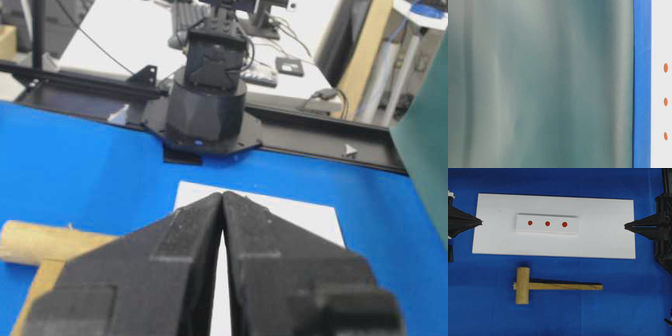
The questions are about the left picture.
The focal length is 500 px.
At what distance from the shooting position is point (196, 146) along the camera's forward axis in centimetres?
69.5

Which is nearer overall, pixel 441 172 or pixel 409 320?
pixel 409 320

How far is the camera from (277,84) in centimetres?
109.5

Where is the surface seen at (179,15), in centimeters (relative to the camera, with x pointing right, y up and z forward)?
(-11.2, 38.8, 129.1)

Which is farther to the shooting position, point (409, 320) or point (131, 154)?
point (131, 154)

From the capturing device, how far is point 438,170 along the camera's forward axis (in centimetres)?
67.8

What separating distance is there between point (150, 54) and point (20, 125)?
43.9 cm

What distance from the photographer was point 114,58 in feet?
3.50

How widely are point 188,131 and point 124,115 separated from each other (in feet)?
0.45

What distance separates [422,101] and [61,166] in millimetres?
530

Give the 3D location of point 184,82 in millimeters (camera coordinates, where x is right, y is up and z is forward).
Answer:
(-53, 114, 673)

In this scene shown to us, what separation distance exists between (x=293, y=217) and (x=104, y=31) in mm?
788

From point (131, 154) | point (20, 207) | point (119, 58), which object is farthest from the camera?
point (119, 58)

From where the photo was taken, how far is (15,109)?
0.79m

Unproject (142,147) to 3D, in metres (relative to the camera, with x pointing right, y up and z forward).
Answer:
(-0.120, 0.030, 0.739)

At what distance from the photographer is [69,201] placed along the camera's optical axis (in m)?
0.60

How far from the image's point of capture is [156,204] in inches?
24.31

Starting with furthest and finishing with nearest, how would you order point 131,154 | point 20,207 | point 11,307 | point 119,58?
point 119,58, point 131,154, point 20,207, point 11,307

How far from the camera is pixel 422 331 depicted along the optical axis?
1.699 feet

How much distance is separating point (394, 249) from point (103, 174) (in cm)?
38.7

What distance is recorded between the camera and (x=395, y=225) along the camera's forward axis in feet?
2.23
